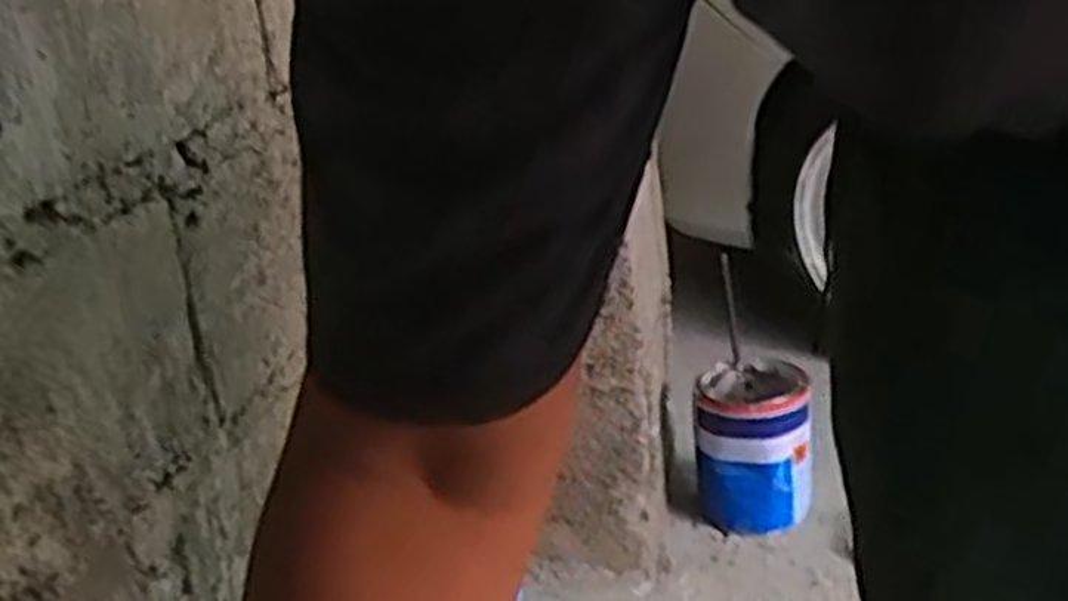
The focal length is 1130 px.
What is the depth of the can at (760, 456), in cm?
163.8
